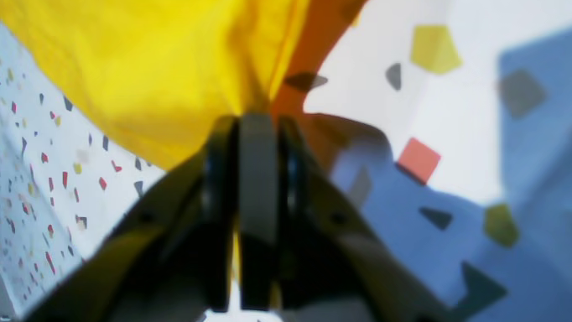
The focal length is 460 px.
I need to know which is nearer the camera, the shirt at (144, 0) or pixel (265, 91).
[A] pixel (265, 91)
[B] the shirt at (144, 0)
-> [A] pixel (265, 91)
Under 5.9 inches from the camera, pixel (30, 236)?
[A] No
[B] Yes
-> [A] No
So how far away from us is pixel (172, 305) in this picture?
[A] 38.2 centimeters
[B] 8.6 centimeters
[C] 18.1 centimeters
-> [B] 8.6 centimeters
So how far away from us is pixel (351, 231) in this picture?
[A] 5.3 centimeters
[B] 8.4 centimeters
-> [B] 8.4 centimeters
